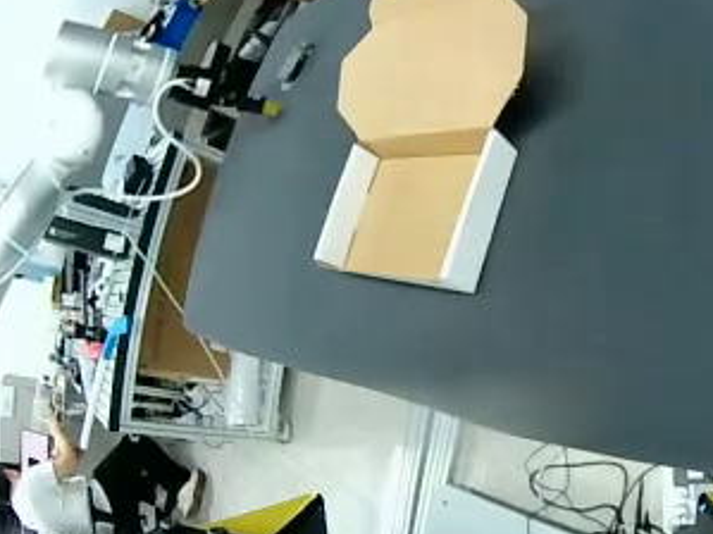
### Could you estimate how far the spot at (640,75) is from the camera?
Somewhere near 36.0 centimetres.

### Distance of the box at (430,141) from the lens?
Estimated at 50.0 centimetres.

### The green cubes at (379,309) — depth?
I can't see the green cubes here.

